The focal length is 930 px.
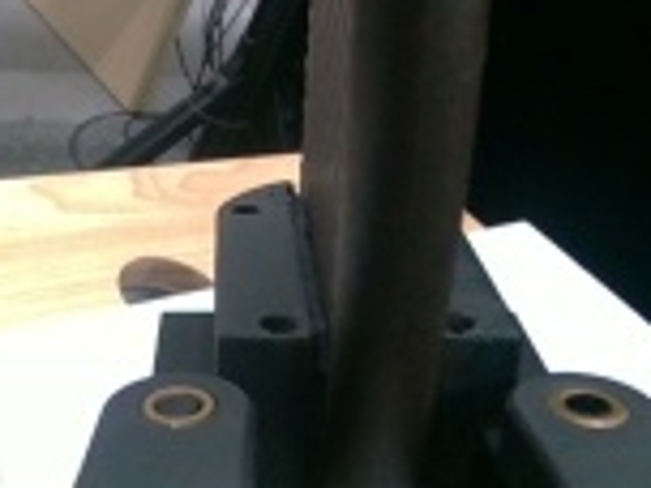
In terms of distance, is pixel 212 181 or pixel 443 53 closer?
pixel 443 53

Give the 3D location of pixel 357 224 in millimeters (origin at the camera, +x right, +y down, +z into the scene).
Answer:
(2, -1, 72)

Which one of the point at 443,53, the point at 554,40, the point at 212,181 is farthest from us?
the point at 554,40

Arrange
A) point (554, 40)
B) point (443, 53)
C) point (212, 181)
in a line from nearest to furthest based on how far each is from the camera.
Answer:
1. point (443, 53)
2. point (212, 181)
3. point (554, 40)

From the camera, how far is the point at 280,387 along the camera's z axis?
8.5cm

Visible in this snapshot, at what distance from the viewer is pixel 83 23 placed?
194.0 centimetres

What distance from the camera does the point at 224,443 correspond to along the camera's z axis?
7.2 cm

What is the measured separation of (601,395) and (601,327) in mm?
423

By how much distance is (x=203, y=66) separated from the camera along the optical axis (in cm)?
186.8

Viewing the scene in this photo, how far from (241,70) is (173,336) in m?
1.392

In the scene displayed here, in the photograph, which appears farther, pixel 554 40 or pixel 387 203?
pixel 554 40

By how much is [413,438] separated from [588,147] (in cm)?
120.0

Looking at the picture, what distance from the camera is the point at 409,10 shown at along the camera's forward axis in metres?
0.064

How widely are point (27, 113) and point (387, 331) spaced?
1.762m

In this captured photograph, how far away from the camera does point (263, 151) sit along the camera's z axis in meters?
1.509

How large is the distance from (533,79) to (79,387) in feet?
3.499

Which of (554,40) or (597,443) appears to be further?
(554,40)

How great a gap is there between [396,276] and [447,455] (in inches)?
0.88

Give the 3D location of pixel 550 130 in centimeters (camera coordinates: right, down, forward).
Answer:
(29.0, -14.9, 125.7)

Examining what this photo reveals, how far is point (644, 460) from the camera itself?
0.237 feet

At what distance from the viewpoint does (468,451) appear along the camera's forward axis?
86mm

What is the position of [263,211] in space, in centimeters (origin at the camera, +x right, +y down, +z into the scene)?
(-0.9, -0.4, 12.6)

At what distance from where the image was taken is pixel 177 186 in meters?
0.456
